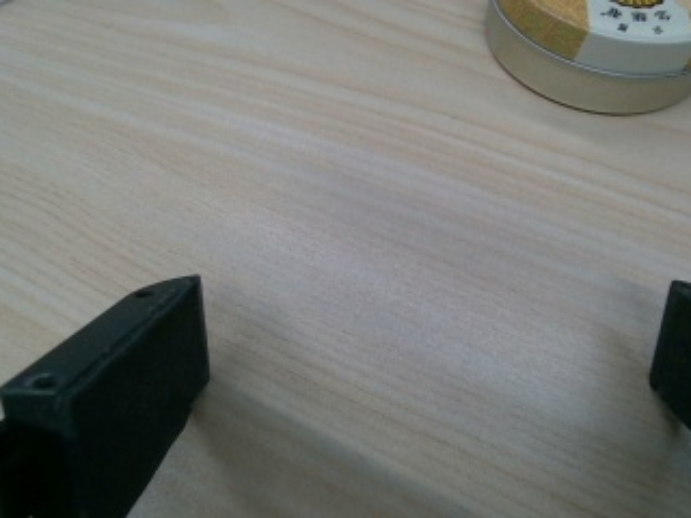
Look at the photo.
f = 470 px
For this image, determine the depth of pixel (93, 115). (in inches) Looks like 5.4 inches.
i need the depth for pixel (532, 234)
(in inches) Estimated at 4.3 inches.
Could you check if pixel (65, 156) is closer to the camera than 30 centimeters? Yes.
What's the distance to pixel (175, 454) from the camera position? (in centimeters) Close to 9.2 centimeters.
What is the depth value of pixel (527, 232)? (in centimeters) Depth: 11.0 centimeters.
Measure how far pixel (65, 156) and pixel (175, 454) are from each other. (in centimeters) Somewhere around 8.6 centimeters.
